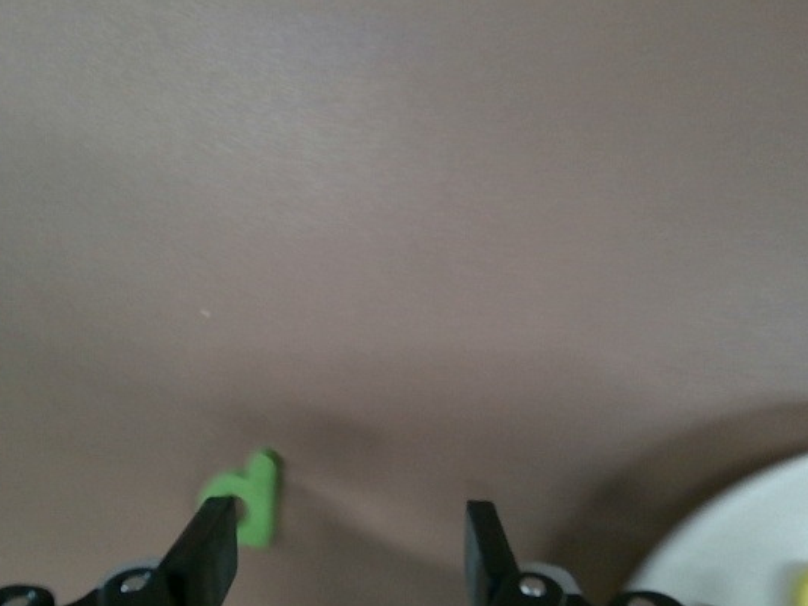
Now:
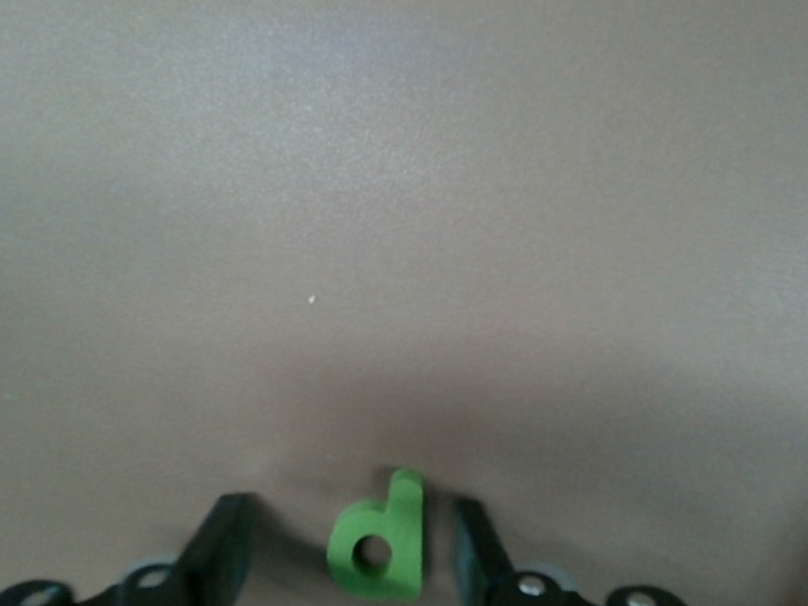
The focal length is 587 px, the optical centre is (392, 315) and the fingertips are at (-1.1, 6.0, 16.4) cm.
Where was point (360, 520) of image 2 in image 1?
[226, 483]
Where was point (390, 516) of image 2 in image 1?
[249, 481]
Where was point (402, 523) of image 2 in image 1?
[257, 487]
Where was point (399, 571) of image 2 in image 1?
[252, 524]
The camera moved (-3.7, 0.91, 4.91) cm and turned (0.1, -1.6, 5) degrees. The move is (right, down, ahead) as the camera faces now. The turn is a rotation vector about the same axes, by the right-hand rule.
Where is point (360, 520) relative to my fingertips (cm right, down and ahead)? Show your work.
Match in image 1: (226, 483)
Lens distortion: small
With the camera's turn undone = (226, 483) rotated by (-0.1, 1.6, -5) degrees = (259, 496)
Parallax in x = 259 − 360 = -101 px
Pixels from centre = 259 − 392 = -133 px
Depth = (focal length × move right − pixels from centre × move ahead) / parallax = (587 × (-3.7) − (-133) × 4.91) / (-101) = (-2171.9 − (-653.03)) / (-101) = -1518.87 / (-101) = 15.0 cm
Right of the camera = (x − centre x) × depth / focal length = (360 − 392) × 15.0 / 587 = -0.8 cm
Down from the camera = (y − centre y) × depth / focal length = (520 − 315) × 15.0 / 587 = 5.2 cm
From the fingertips = (right, down, depth) − fingertips = (-0.8, 5.2, 15.0) − (-1.1, 6.0, 16.4) = (0.3, -0.8, -1.4) cm
Between the fingers? yes
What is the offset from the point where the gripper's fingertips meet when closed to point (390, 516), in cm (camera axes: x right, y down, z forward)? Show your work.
Match in image 1: (249, 481)
Lens distortion: small
With the camera's turn undone = (249, 481) rotated by (-0.1, 1.6, -5) degrees = (281, 492)
Parallax in x = 281 − 390 = -109 px
Pixels from centre = 281 − 392 = -111 px
Depth = (focal length × move right − pixels from centre × move ahead) / parallax = (587 × (-3.7) − (-111) × 4.91) / (-109) = (-2171.9 − (-545.01)) / (-109) = -1626.89 / (-109) = 14.9 cm
Right of the camera = (x − centre x) × depth / focal length = (390 − 392) × 14.9 / 587 = -0.1 cm
Down from the camera = (y − centre y) × depth / focal length = (516 − 315) × 14.9 / 587 = 5.1 cm
From the fingertips = (right, down, depth) − fingertips = (-0.1, 5.1, 14.9) − (-1.1, 6.0, 16.4) = (1.0, -0.9, -1.5) cm
Between the fingers? maybe
